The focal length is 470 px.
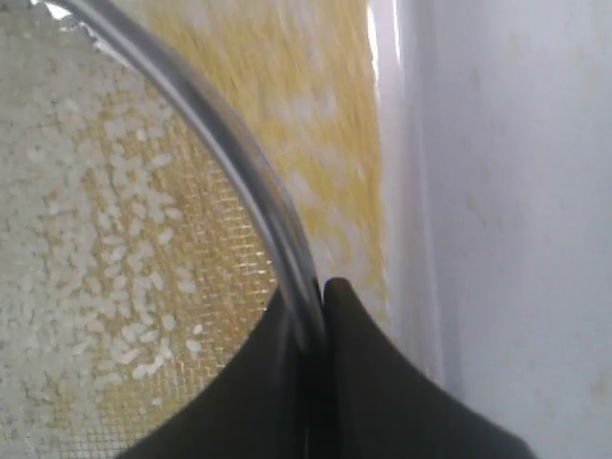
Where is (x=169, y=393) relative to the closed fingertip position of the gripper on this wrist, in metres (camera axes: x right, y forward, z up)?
(-0.039, 0.018, -0.022)

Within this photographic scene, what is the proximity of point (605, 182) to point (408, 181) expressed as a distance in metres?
0.064

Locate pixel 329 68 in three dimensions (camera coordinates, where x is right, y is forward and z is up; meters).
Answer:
(0.008, 0.163, 0.049)

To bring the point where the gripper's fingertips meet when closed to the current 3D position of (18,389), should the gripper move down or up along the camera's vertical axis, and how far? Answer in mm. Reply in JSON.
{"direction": "down", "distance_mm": 22}

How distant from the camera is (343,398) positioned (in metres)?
0.072

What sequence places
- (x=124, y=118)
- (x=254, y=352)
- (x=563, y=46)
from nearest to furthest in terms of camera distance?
(x=254, y=352) < (x=124, y=118) < (x=563, y=46)

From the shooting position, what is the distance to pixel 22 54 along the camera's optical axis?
13.0cm

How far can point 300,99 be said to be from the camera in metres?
0.166

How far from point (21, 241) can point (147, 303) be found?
4.1cm

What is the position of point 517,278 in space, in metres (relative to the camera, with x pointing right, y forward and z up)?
(0.075, 0.167, -0.024)

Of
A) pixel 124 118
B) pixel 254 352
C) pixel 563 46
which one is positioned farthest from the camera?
pixel 563 46

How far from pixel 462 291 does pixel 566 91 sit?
7.5cm

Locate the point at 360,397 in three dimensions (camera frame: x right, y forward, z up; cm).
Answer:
(0.8, 7.1, -2.8)

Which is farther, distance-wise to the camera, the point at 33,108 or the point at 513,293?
the point at 513,293

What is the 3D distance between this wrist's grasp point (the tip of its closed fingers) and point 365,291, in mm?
55

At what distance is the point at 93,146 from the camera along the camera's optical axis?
0.432 ft

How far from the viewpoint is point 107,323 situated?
137 millimetres

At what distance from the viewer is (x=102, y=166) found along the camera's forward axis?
0.132 meters

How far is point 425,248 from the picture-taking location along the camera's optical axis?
0.170m

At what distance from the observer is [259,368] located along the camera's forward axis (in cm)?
8.5

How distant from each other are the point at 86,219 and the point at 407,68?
0.113 metres

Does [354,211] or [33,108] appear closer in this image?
[33,108]

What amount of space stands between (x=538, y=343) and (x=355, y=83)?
11.2 centimetres

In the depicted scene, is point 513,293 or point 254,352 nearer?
point 254,352

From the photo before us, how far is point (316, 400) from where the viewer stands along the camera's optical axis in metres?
0.089

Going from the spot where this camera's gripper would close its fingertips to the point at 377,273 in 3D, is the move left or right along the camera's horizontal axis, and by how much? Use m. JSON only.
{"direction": "right", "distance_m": 0.026}

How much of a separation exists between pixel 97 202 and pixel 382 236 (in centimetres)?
9.3
